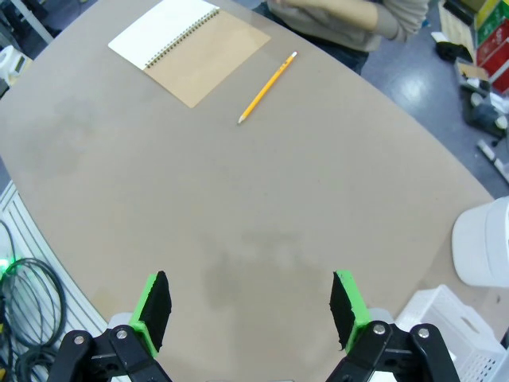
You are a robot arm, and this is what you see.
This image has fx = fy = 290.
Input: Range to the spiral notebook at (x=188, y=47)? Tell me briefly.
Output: Estimated at 49.3 centimeters.
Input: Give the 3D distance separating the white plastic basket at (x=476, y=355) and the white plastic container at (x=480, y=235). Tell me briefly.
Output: Looks like 22.8 centimeters.
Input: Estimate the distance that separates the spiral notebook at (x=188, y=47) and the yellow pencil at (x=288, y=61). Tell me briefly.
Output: Somewhere around 19.2 centimeters.
